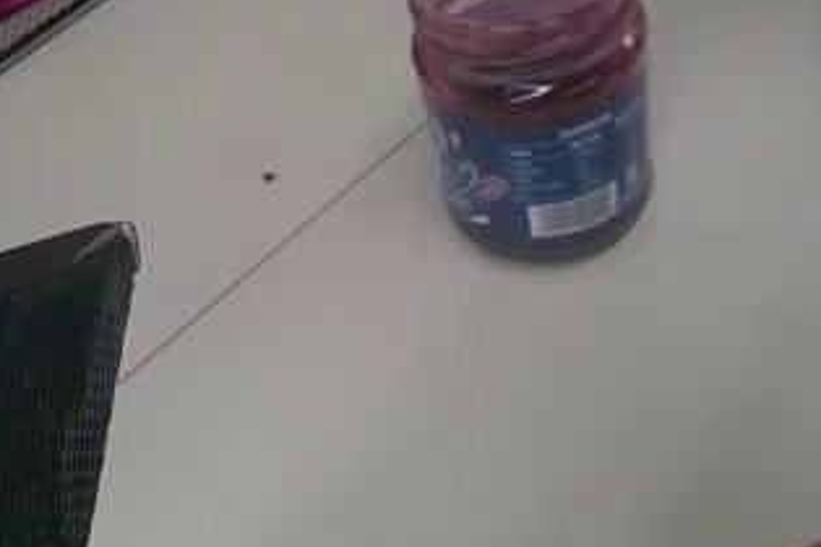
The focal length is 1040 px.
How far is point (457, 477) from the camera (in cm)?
24.0
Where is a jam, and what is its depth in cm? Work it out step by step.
Location: (530, 29)
Edges: (422, 89), (644, 77)
Apparent size = sqrt((644 - 422)**2 + (89 - 77)**2) = 222 px
Real size ~ 5.2 cm
Depth = focal length * real size / apparent size = 1040 * 5.2 / 222 = 24.4 cm
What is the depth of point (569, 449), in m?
0.24
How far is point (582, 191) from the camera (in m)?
0.26
